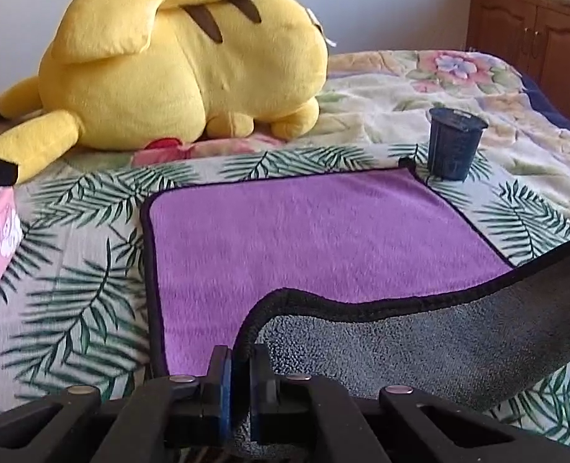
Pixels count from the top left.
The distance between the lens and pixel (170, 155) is 528 mm.
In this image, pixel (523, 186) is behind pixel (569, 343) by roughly 273 mm.
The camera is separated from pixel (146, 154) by 525 mm.
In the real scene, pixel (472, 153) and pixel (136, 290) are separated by 370 mm, point to point.
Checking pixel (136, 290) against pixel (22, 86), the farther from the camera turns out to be pixel (22, 86).
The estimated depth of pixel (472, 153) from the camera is 469 mm.
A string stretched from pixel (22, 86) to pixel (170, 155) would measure 286 mm.
